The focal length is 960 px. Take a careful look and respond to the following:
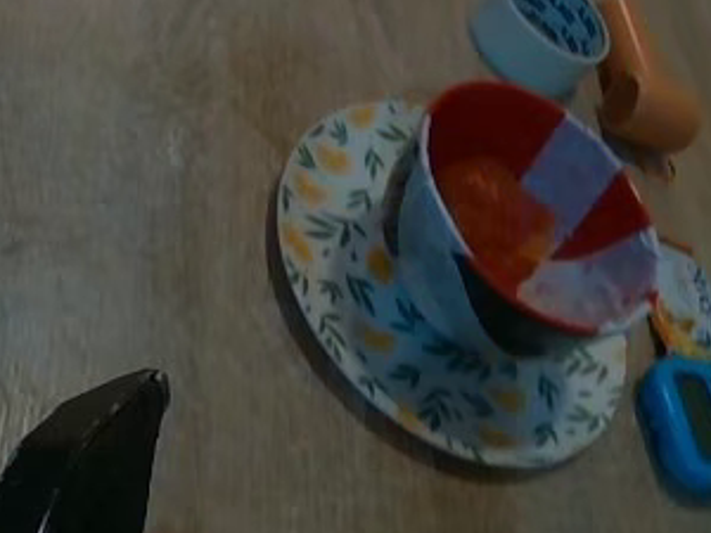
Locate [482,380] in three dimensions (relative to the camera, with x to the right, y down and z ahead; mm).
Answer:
(56, 50, 430)

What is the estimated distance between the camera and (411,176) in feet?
1.246

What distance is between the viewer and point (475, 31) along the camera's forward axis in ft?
1.854

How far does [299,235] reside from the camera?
1.350 ft

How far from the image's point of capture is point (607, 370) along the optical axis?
467 mm

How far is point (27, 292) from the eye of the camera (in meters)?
0.343

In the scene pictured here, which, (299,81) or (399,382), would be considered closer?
(399,382)

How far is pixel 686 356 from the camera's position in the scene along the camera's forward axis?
488 millimetres

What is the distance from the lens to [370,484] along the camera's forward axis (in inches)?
14.85

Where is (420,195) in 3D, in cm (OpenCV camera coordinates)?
(2.5, -2.8, 36.5)

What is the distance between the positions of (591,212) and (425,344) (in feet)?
0.340

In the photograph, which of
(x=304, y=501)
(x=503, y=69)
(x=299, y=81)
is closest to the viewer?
(x=304, y=501)

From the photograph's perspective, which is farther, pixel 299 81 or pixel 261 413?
pixel 299 81

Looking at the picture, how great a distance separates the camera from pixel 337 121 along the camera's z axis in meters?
0.458

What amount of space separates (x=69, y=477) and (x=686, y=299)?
0.495 meters

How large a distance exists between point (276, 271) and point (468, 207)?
0.089 metres

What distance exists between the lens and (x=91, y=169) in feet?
1.258

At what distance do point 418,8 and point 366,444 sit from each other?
0.284 meters

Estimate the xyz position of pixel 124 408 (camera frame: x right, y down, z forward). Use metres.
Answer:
(-0.024, 0.015, 0.101)

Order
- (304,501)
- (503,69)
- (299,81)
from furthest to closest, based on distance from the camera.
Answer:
1. (503,69)
2. (299,81)
3. (304,501)

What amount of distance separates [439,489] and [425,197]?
0.396 feet

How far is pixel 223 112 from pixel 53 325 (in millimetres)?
139
